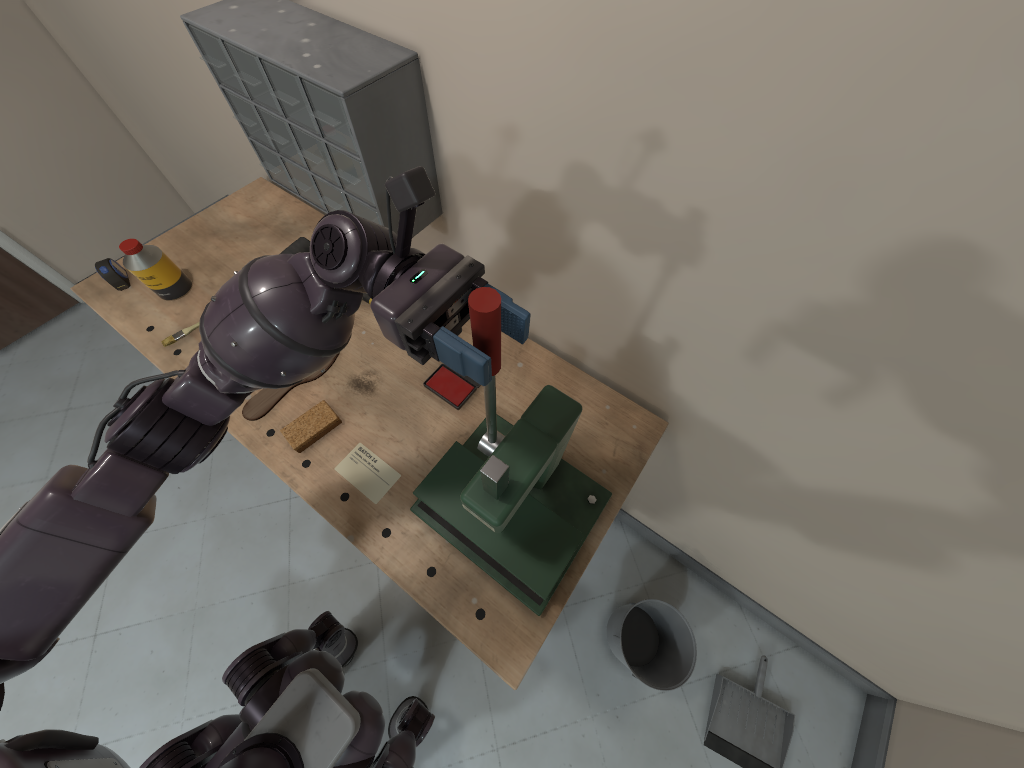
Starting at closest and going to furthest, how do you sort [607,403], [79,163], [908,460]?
[908,460], [607,403], [79,163]

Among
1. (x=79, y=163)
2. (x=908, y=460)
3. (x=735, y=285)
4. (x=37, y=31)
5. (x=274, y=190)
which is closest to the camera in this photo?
(x=735, y=285)

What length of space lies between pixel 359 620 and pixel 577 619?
0.820m

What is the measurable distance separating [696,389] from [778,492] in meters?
0.336

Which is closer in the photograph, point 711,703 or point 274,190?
point 274,190

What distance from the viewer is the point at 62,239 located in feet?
6.341

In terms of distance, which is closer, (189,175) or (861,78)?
(861,78)

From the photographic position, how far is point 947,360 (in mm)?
485

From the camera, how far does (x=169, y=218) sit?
224.6 centimetres

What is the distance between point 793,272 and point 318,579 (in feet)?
5.785

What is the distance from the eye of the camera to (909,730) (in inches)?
47.94

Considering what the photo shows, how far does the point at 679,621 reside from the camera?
1287mm

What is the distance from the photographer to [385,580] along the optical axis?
1522mm

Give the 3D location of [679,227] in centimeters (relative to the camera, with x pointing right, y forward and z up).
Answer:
(24.6, 57.0, 23.0)

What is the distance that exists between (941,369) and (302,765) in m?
1.324

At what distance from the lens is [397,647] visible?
55.90 inches

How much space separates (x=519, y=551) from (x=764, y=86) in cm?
69.2

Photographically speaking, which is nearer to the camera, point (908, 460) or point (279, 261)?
point (279, 261)

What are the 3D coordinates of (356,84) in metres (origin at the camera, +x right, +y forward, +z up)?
(-0.227, 0.569, 0.438)

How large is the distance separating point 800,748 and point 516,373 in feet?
5.319

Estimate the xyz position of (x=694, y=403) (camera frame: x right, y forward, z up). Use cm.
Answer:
(39.2, 83.5, -4.2)

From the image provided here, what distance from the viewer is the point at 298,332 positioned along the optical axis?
382mm

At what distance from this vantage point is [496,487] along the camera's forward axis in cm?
45.5
